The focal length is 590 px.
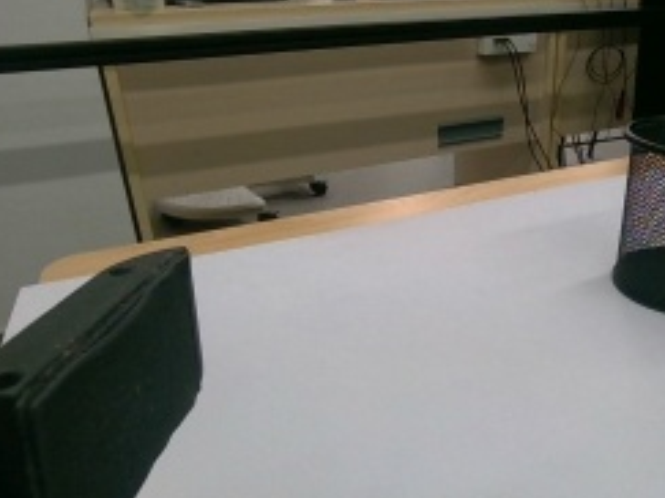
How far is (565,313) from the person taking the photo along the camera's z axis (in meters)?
0.333

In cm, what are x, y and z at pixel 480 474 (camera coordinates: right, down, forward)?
(5.9, 9.0, 23.3)

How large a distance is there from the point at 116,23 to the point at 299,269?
105.9cm

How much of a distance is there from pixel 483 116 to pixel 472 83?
0.104 m

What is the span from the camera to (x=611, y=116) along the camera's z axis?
174.1 centimetres

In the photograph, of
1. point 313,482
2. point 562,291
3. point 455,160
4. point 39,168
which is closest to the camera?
point 313,482

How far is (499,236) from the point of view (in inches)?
17.26

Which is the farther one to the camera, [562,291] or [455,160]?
[455,160]

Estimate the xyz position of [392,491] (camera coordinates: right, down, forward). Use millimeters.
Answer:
(24, 94, 231)

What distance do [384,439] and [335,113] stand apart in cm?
132.3

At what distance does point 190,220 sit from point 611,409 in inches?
74.66

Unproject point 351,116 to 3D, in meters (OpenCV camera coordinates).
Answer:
(0.053, -0.342, 1.526)

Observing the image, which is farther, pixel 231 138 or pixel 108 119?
pixel 231 138

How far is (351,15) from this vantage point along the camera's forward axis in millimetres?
1401

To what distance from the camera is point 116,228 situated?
1.436 m

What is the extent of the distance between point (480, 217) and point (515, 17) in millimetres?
900

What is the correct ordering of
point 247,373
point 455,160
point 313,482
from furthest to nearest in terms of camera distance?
point 455,160 > point 247,373 > point 313,482

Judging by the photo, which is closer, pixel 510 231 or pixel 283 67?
pixel 510 231

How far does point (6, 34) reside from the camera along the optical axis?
4.040 feet

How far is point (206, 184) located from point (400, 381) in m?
1.274

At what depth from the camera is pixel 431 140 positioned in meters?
1.618

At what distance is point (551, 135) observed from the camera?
1700 mm

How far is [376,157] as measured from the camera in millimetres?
1597
